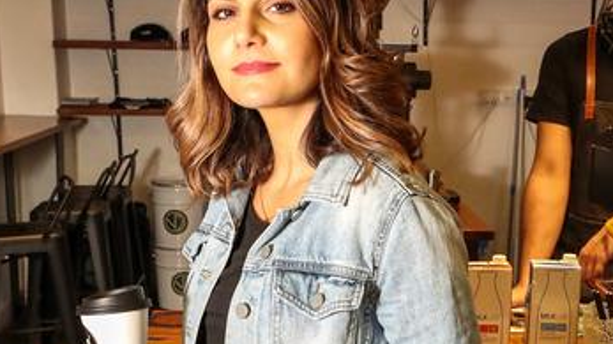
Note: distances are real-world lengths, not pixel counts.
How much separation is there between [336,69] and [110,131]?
4.06m

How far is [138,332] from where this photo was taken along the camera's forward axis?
3.06ft

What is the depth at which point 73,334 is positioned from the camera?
321 centimetres

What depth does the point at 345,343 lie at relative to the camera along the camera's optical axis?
821 millimetres

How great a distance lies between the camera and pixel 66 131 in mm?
4581

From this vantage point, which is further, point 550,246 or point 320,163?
point 550,246

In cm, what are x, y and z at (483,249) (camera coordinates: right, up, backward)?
(76, -34, -322)

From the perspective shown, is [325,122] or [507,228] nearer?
[325,122]

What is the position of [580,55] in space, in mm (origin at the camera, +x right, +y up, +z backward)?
(798, 342, -2142)

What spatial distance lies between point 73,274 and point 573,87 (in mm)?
2250

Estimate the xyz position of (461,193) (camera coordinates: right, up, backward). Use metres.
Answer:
(0.97, -0.13, -4.69)

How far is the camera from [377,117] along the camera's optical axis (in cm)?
90

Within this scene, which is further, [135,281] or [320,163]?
[135,281]

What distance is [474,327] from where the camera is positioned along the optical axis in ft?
2.61

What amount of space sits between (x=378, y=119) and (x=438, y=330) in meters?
0.27

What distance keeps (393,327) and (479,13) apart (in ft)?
13.0

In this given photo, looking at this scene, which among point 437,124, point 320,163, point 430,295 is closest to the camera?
point 430,295

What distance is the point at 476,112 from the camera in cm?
457

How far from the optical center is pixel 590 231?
6.84 feet

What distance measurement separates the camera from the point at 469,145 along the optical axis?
15.2 feet

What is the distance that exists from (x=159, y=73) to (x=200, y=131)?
12.1ft

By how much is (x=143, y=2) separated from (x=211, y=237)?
12.4ft

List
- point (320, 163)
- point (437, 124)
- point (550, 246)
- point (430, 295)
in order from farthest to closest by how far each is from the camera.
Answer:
point (437, 124)
point (550, 246)
point (320, 163)
point (430, 295)
